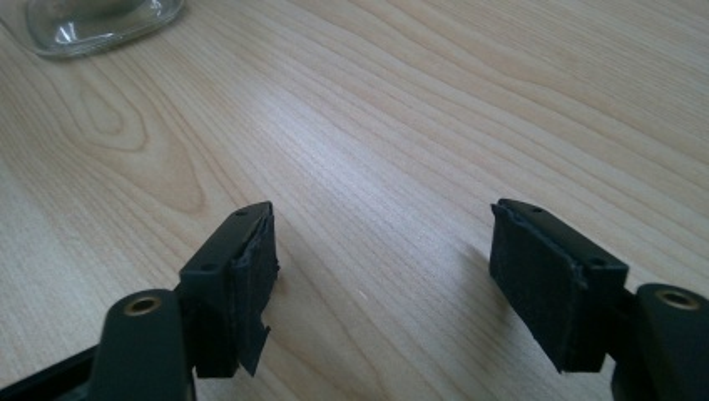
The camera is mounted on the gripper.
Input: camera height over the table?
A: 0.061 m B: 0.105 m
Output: B
